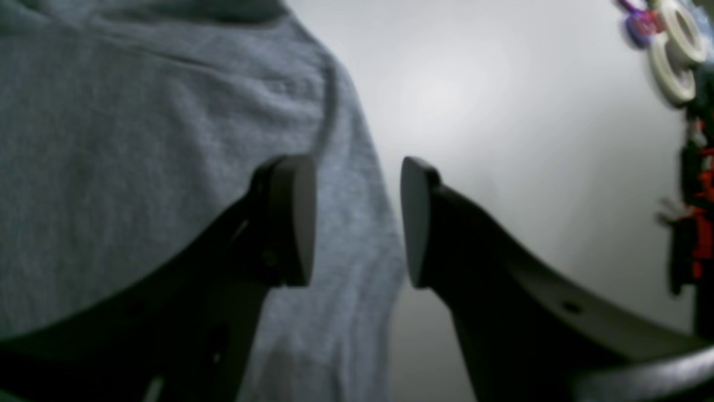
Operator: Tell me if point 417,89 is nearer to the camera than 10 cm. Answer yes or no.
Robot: no
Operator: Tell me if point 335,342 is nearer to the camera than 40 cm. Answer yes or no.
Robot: yes
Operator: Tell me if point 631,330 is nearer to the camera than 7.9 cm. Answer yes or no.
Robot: yes
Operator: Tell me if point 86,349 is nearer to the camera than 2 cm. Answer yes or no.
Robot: no
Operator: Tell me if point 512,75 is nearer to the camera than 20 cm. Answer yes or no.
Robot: no
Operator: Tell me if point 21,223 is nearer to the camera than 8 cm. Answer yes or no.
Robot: no
